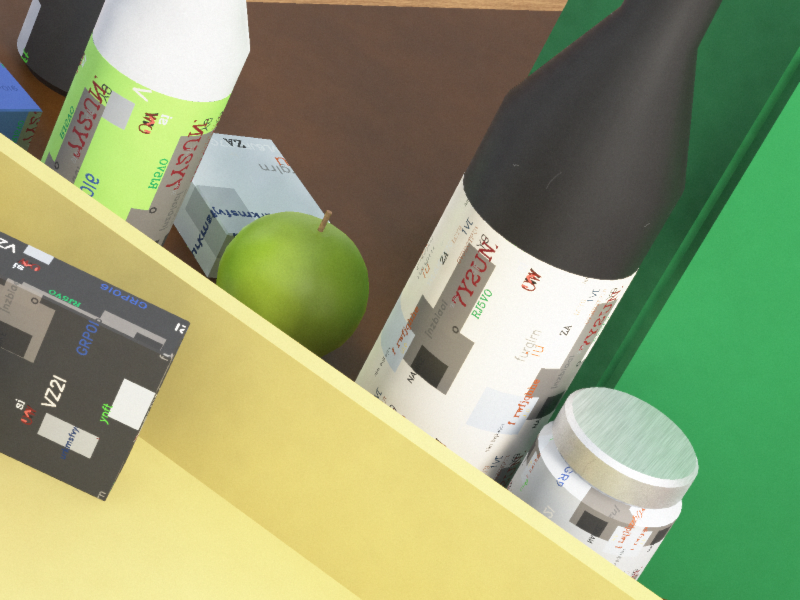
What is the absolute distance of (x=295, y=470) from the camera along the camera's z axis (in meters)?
0.776

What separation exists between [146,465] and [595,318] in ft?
0.606

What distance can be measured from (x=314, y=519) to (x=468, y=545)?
6.5 centimetres

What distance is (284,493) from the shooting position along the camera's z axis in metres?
0.781

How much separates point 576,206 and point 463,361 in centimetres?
7.9

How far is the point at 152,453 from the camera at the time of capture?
0.799 m

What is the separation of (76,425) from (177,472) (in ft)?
0.204

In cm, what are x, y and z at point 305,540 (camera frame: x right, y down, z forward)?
(-3.7, 9.3, 78.4)

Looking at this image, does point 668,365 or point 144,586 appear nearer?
point 144,586

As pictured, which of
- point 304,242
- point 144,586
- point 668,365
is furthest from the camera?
point 304,242

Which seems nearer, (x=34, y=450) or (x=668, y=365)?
(x=34, y=450)

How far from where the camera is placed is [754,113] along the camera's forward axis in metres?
0.763

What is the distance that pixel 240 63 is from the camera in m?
0.825

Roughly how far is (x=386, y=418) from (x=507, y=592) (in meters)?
0.079

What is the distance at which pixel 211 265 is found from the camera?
0.927 meters

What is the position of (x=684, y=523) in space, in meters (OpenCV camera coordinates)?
(0.120, 0.095, 0.854)

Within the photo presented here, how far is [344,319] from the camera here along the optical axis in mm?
874

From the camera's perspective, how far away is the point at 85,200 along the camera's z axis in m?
0.789

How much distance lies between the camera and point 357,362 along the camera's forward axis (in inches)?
36.46

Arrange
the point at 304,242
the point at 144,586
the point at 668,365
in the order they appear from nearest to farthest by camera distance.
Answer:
the point at 144,586 < the point at 668,365 < the point at 304,242

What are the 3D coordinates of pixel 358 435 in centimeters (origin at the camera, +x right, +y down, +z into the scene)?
(-1.6, 5.1, 75.8)

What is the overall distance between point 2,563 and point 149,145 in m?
0.197
